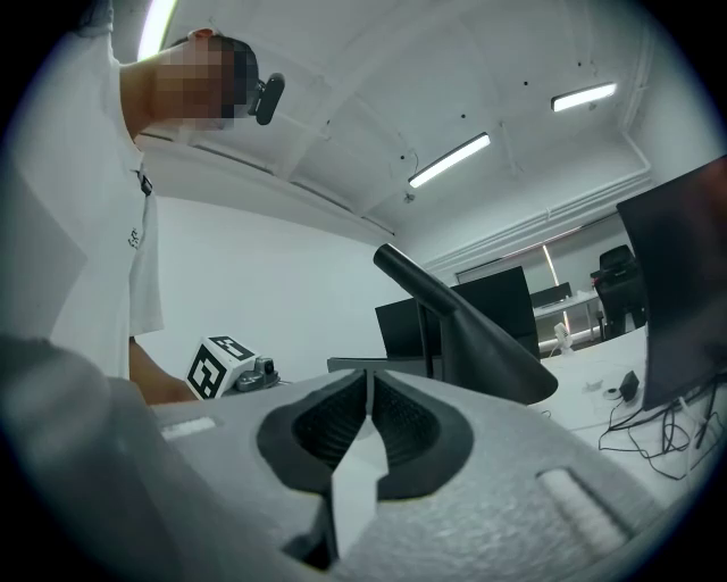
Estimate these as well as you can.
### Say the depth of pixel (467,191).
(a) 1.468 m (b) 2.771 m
(b) 2.771 m

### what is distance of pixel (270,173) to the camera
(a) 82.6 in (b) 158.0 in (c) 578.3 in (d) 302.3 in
(a) 82.6 in

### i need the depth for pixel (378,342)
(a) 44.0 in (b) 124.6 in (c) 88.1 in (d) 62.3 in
(c) 88.1 in

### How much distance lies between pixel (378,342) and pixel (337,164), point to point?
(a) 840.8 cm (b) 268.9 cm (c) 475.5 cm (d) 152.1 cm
(b) 268.9 cm

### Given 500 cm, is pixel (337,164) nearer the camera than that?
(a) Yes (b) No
(a) Yes

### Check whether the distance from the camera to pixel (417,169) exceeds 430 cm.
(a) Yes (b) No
(b) No

